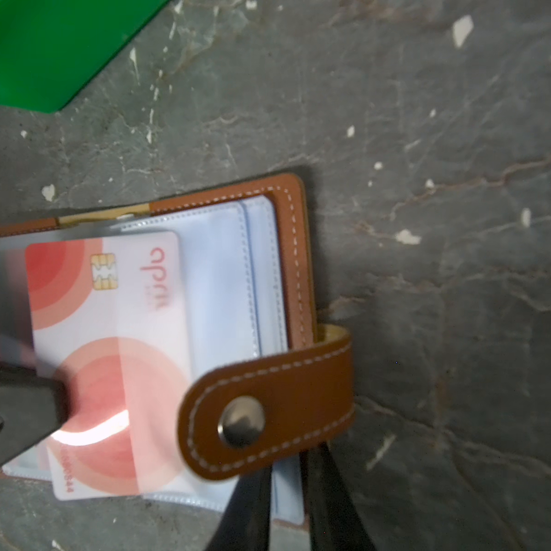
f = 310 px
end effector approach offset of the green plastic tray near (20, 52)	5 cm
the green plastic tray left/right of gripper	left
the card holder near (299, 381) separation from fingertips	4 cm
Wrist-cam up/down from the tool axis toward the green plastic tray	up
